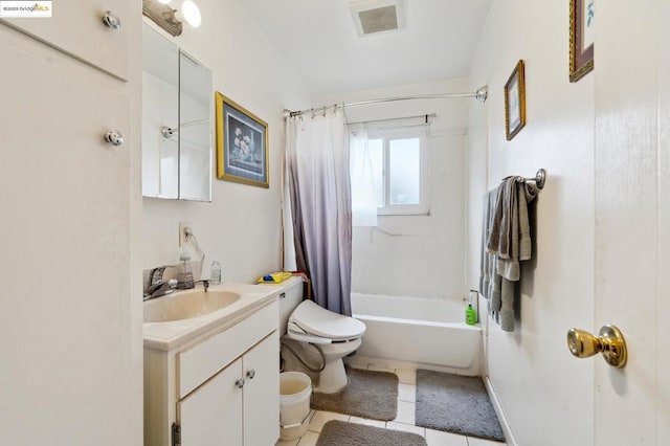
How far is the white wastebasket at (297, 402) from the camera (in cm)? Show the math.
Opposite edges: (295, 371), (295, 440)
Real size ≈ 36.8 cm
Apparent size = 440 - 371 = 69 px
Focal length ≈ 280 px
Depth = focal length · real size / apparent size = 280 · 36.8 / 69 = 149.3 cm
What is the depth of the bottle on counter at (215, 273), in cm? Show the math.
Opposite edges: (215, 260), (215, 284)
Real size ≈ 12.9 cm
Apparent size = 284 - 260 = 24 px
Depth = focal length · real size / apparent size = 280 · 12.9 / 24 = 150.5 cm
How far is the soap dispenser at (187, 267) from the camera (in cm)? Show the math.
Opposite edges: (184, 245), (186, 289)
Real size ≈ 20.5 cm
Apparent size = √((186 - 184)² + (289 - 245)²) = 44 px
Depth = focal length · real size / apparent size = 280 · 20.5 / 44 = 130.5 cm
